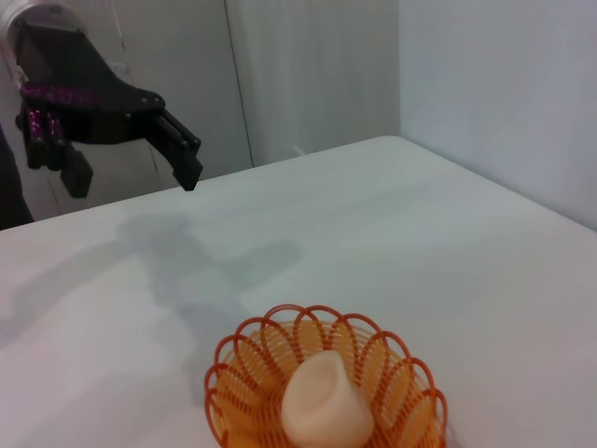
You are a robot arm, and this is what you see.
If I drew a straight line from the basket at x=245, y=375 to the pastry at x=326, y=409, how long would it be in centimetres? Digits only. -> 7.5
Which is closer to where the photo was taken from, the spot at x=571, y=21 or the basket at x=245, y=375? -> basket at x=245, y=375
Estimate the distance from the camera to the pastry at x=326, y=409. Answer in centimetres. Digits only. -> 34.5
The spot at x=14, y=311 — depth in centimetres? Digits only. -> 55.4
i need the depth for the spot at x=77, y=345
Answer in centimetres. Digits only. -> 49.9
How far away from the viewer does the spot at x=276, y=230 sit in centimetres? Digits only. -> 65.4
